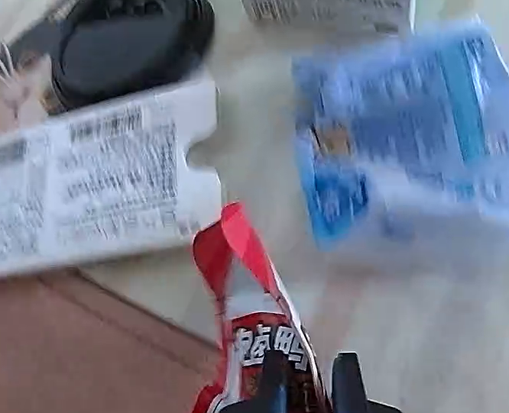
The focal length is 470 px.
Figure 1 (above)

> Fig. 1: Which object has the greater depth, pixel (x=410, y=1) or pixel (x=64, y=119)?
pixel (x=64, y=119)
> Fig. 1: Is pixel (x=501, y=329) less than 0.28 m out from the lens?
yes
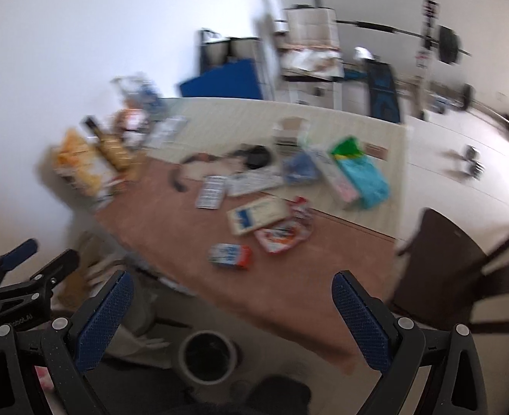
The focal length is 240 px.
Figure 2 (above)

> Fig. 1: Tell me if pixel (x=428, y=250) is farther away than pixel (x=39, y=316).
no
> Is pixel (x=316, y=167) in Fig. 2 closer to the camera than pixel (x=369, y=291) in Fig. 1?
no
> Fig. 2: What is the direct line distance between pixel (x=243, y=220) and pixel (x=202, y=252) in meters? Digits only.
0.127
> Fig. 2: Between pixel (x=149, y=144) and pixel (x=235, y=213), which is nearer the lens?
pixel (x=235, y=213)
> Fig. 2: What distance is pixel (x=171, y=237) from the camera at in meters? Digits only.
0.595
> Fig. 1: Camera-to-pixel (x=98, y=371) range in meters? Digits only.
0.175
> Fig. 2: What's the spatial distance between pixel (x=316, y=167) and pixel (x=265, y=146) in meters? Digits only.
0.172
